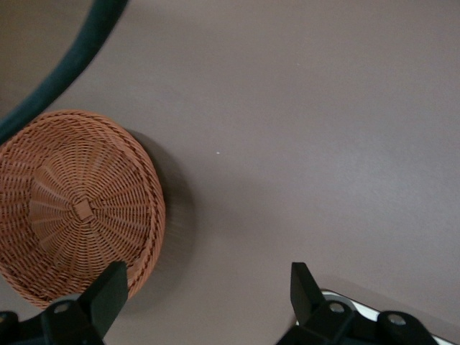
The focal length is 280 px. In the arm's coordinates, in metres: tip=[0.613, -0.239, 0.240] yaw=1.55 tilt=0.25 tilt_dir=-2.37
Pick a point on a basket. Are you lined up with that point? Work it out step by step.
Basket: at (82, 204)
Spot straight below the gripper: (252, 213)
Gap right in the image ≈ -0.259 m
Gap up in the image ≈ 0.013 m
Image right, in the arm's axes = (cos(yaw), sin(yaw)) = (cos(1.55), sin(1.55)) = (0.021, 1.000)
Image up, in the arm's axes = (-sin(yaw), cos(yaw)) = (-1.000, 0.021)
Move = gap right × image right + gap up × image up = -0.259 × (0.021, 1.000) + 0.013 × (-1.000, 0.021) = (-0.018, -0.259) m
Goal = tip + move = (0.613, -0.239) + (-0.018, -0.259) = (0.595, -0.498) m
Length of the move = √((-0.018)² + (-0.259)²) = 0.260 m
Lined up (within 0.02 m)? 0.260 ≥ 0.02, so no
